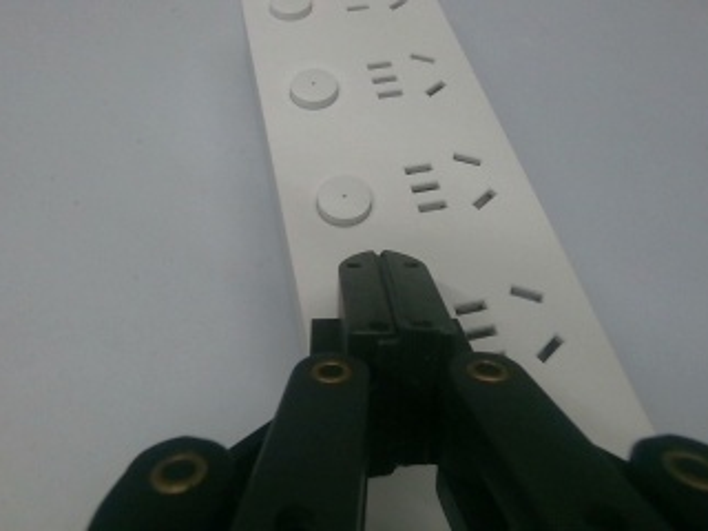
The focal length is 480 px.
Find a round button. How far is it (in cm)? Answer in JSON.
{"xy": [344, 202], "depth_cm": 12.2}
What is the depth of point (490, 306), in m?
0.110
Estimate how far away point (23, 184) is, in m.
0.165
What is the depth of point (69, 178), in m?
0.167
